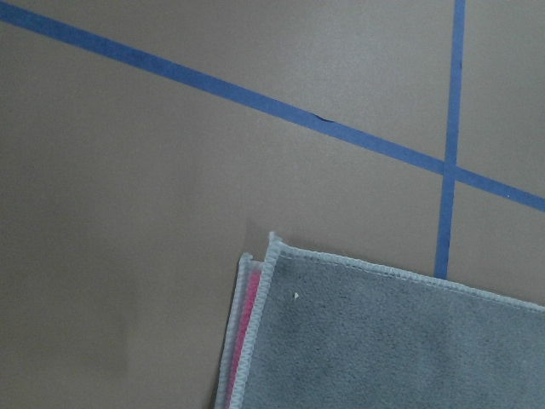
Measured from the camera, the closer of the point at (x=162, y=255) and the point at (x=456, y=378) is the point at (x=162, y=255).
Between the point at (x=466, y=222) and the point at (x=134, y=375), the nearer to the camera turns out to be the point at (x=134, y=375).
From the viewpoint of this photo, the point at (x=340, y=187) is 9.3 inches away.
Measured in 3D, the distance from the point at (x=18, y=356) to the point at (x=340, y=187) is 7.1 inches.
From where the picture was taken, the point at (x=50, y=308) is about 7.0 inches away.
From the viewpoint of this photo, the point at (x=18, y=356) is 6.7 inches away.
